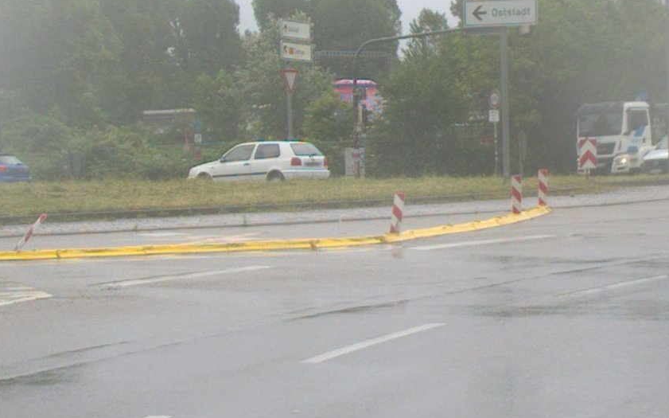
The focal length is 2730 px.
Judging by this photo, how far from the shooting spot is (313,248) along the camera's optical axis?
1157 inches

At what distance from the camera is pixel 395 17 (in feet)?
150

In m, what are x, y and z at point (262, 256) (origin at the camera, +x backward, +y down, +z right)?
(-28.17, 0.49, -0.75)

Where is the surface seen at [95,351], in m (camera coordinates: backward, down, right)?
(-21.47, 1.11, -1.89)

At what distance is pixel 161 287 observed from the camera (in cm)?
2335

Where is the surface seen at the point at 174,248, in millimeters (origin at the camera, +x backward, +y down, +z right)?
(-28770, 414, -1689)

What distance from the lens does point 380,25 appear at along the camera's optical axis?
1808 inches

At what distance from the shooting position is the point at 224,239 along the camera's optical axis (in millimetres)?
31295

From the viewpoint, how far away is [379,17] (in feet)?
152

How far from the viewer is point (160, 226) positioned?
3362cm

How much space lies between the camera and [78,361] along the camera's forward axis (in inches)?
844

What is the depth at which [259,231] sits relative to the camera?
3258 centimetres
